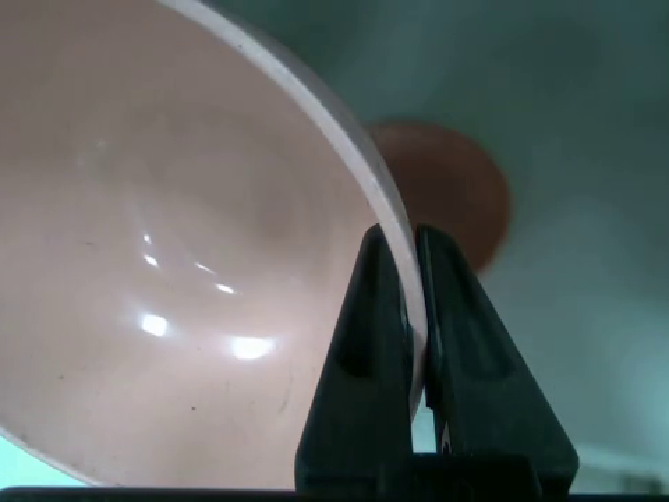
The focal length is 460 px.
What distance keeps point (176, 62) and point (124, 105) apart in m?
0.030

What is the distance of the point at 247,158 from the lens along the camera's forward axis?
6.03 inches

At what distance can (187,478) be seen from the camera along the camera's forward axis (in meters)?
0.162

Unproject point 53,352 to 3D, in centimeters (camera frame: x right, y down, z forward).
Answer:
(-10.0, 3.6, 17.2)

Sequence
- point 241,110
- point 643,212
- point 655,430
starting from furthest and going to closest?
point 643,212, point 655,430, point 241,110

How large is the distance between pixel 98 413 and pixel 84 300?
0.136 ft

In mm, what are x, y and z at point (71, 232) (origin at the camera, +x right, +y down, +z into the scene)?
(-95, -7, 174)

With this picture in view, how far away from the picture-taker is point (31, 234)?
17.0cm

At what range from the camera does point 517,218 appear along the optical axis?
11.63 inches

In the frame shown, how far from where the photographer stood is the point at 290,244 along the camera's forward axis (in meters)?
0.160

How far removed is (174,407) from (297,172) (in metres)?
0.100

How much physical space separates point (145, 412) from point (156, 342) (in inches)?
1.00

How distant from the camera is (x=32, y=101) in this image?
0.494ft

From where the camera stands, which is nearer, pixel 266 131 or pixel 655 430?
pixel 266 131

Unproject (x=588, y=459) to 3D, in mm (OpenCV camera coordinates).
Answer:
(116, 95, 199)

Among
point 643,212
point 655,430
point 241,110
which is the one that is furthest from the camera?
point 643,212

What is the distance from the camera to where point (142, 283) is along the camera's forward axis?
18.1 cm

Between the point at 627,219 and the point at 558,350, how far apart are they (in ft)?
0.349

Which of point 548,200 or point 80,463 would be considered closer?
point 80,463

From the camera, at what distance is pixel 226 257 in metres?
0.173

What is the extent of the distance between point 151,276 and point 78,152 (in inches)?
1.97

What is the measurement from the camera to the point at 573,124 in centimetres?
33.9

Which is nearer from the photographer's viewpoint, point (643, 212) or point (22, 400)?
point (22, 400)
